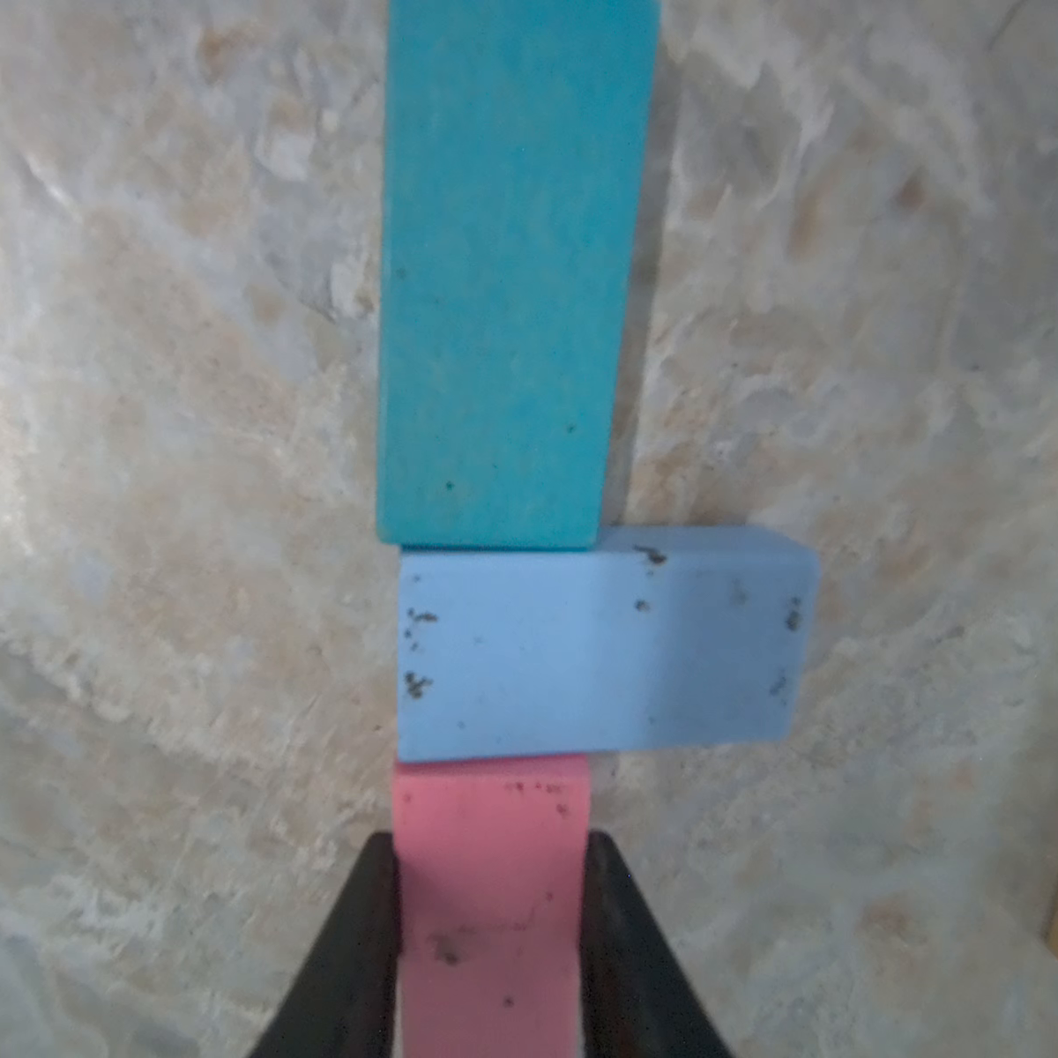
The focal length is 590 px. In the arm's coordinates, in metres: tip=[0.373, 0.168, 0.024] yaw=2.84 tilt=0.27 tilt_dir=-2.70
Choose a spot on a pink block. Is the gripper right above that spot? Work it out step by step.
Pink block: pixel (489, 880)
Where the gripper would land: (500, 867)
Error right in the picture ~ -0.003 m
Error up in the picture ~ 0.003 m
Picture right, in the arm's axes = (cos(yaw), sin(yaw)) = (cos(2.84), sin(2.84)) = (-0.955, 0.297)
Picture up, in the arm's axes = (-sin(yaw), cos(yaw)) = (-0.297, -0.955)
Move = error right * picture right + error up * picture up = -0.003 * (-0.955, 0.297) + 0.003 * (-0.297, -0.955) = (0.002, -0.004) m
Goal = tip + move = (0.373, 0.168) + (0.002, -0.004) = (0.375, 0.164) m
Distance to move = sqrt(0.002**2 + (-0.004)**2) = 0.004 m
Lined up (within 0.02 m)? 0.004 < 0.02, so yes
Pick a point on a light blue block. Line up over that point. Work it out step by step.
Light blue block: pixel (604, 642)
Where the gripper would land: (500, 867)
Error right in the picture ~ 0.014 m
Error up in the picture ~ 0.037 m
Picture right, in the arm's axes = (cos(yaw), sin(yaw)) = (cos(2.84), sin(2.84)) = (-0.955, 0.297)
Picture up, in the arm's axes = (-sin(yaw), cos(yaw)) = (-0.297, -0.955)
Move = error right * picture right + error up * picture up = 0.014 * (-0.955, 0.297) + 0.037 * (-0.297, -0.955) = (-0.024, -0.031) m
Goal = tip + move = (0.373, 0.168) + (-0.024, -0.031) = (0.349, 0.137) m
Distance to move = sqrt((-0.024)**2 + (-0.031)**2) = 0.039 m
Lined up already (within 0.02 m)? 0.039 >= 0.02, so no
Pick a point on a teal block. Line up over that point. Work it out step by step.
Teal block: pixel (502, 276)
Where the gripper would land: (500, 867)
Error right in the picture ~ -0.002 m
Error up in the picture ~ 0.082 m
Picture right, in the arm's axes = (cos(yaw), sin(yaw)) = (cos(2.84), sin(2.84)) = (-0.955, 0.297)
Picture up, in the arm's axes = (-sin(yaw), cos(yaw)) = (-0.297, -0.955)
Move = error right * picture right + error up * picture up = -0.002 * (-0.955, 0.297) + 0.082 * (-0.297, -0.955) = (-0.022, -0.079) m
Goal = tip + move = (0.373, 0.168) + (-0.022, -0.079) = (0.351, 0.089) m
Distance to move = sqrt((-0.022)**2 + (-0.079)**2) = 0.082 m
Lined up already (within 0.02 m)? 0.082 >= 0.02, so no
